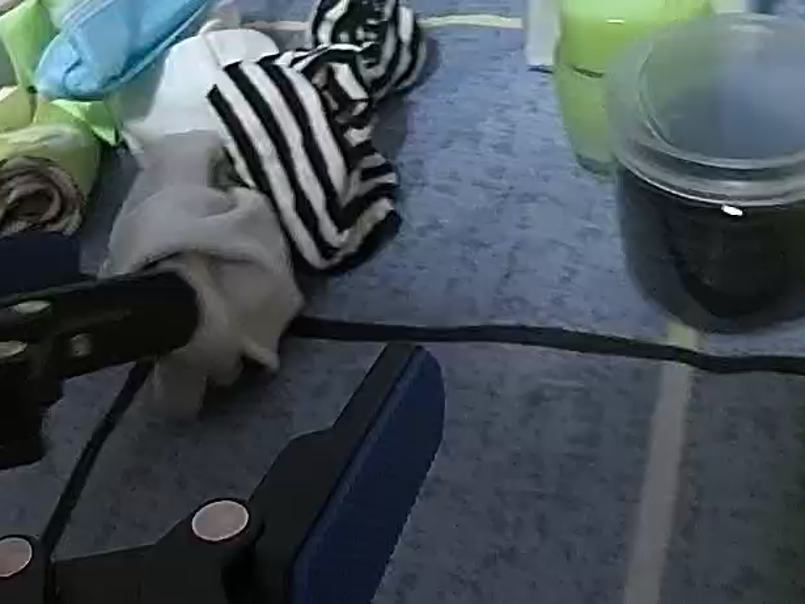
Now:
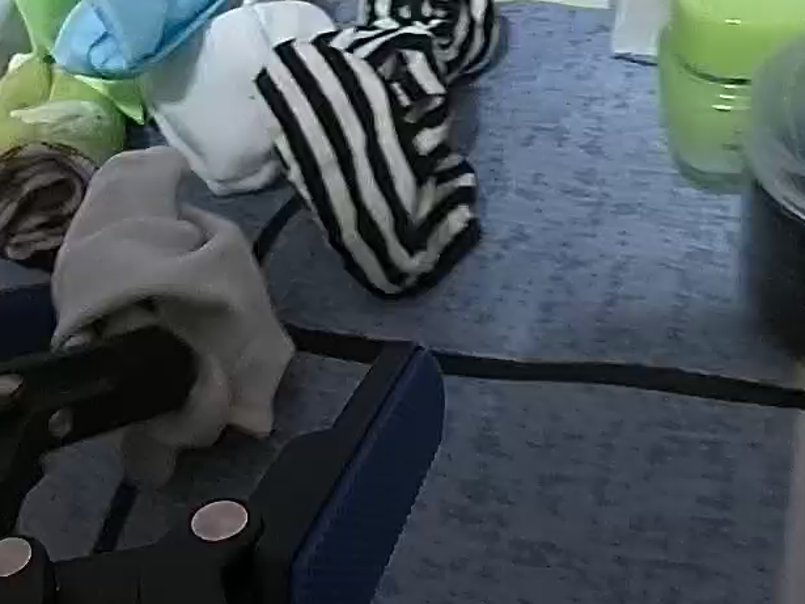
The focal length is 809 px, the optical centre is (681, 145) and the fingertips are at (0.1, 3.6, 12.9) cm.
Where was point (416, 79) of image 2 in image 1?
[343, 87]
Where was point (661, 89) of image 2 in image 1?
[559, 91]
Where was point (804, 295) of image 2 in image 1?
[673, 261]
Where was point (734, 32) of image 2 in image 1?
[611, 31]
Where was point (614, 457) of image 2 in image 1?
[498, 404]
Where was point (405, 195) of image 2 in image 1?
[330, 185]
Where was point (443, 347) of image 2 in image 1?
[361, 319]
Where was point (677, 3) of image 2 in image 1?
[563, 11]
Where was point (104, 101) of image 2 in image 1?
[80, 124]
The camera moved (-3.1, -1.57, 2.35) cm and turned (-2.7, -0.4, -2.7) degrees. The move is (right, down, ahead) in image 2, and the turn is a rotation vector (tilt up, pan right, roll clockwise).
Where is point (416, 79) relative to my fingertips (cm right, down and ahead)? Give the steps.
Match in image 1: (343, 87)
Lens distortion: too large to triangulate
Depth by eye ≈ 21.1 cm
Right of the camera ≈ -7.2 cm
Down from the camera ≈ -1.8 cm
Offset = (right, down, depth) − fingertips = (-7.2, -1.8, 21.1) − (0.1, 3.6, 12.9) = (-7.3, -5.4, 8.2) cm
Between the fingers? no
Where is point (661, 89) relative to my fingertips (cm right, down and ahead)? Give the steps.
Match in image 1: (559, 91)
Lens distortion: small
Corrected for the turn = (559, 91) rotated by (2.7, 0.4, 2.7) degrees = (568, 47)
Shift in x = 568 − 661 = -93 px
Pixels from centre = 568 − 681 = -113 px
Depth = (focal length × move right − pixels from centre × move ahead) / shift = (809 × (-3.1) − (-113) × 2.35) / (-93) = (-2507.9 − (-265.55)) / (-93) = -2242.35 / (-93) = 24.1 cm
Right of the camera = (x − centre x) × depth / focal length = (661 − 681) × 24.1 / 809 = -0.6 cm
Down from the camera = (y − centre y) × depth / focal length = (89 − 145) × 24.1 / 809 = -1.7 cm
Offset = (right, down, depth) − fingertips = (-0.6, -1.7, 24.1) − (0.1, 3.6, 12.9) = (-0.7, -5.3, 11.2) cm
Between the fingers? no
